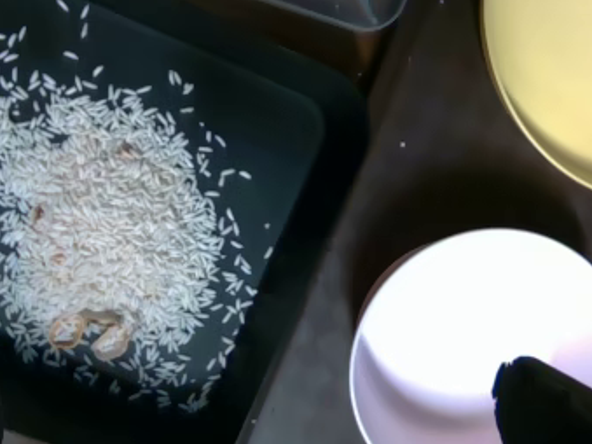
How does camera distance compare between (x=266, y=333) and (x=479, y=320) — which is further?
(x=479, y=320)

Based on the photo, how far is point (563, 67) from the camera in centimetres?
28.1

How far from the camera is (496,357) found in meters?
0.30

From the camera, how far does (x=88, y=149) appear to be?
9.76 inches

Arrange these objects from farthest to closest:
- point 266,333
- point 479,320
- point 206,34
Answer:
point 479,320, point 266,333, point 206,34

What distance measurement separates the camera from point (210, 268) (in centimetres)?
26.9

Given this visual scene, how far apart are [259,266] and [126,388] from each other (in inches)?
3.45

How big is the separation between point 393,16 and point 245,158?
95 millimetres

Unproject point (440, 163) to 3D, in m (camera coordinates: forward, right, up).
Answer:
(0.280, 0.069, 0.029)

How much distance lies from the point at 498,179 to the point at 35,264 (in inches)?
8.86

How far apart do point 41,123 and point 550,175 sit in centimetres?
24.6

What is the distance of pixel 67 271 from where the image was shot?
25.4 cm

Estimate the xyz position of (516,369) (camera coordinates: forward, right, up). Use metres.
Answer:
(0.096, 0.035, -0.024)

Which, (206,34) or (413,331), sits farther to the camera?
(413,331)

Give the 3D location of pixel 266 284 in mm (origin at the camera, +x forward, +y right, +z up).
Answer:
(276, -15, -30)

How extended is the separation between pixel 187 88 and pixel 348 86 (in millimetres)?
74

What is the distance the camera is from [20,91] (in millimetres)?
241

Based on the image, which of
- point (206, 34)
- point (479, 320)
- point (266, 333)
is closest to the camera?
point (206, 34)

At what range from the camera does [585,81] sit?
284mm

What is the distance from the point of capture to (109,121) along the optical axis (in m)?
0.25

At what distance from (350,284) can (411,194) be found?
52mm

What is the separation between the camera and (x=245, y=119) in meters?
0.26
